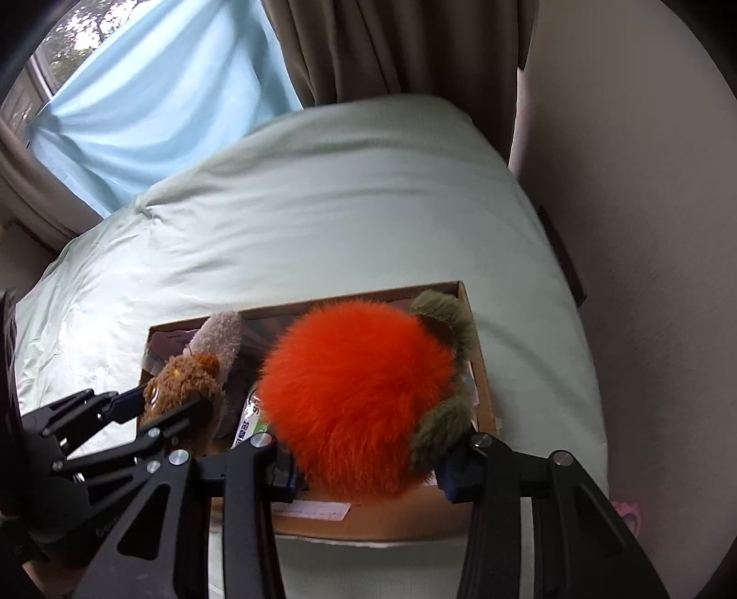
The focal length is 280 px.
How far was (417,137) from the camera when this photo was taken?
0.408 metres

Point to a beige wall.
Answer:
[645, 231]

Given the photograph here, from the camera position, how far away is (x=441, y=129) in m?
0.404

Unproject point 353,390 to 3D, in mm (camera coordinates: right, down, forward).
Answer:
(-4, 20, 75)

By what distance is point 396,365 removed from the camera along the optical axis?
7.8 cm

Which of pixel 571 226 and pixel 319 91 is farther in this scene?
pixel 319 91

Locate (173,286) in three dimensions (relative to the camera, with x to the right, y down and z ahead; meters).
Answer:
(-0.338, -0.050, 0.402)

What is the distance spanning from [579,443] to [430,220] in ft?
1.018

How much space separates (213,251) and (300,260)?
0.577 feet

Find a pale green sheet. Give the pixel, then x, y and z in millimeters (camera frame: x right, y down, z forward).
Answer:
[323,194], at (-70, -185, 400)

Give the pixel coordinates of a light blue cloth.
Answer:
(161, 102)

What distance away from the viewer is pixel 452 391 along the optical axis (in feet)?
0.261

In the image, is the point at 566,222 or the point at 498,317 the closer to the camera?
the point at 498,317

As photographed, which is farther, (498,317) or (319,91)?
(319,91)

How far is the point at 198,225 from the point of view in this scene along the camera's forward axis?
1.488 feet

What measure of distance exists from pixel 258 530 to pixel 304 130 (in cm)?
57.7

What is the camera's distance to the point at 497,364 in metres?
0.251

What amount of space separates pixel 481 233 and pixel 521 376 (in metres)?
0.177

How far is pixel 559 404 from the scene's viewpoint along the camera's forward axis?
217 millimetres

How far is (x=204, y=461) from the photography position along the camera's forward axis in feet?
0.226

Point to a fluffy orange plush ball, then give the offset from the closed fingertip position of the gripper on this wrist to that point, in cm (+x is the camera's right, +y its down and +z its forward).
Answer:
[355,396], offset (-0.5, -1.5, -5.5)
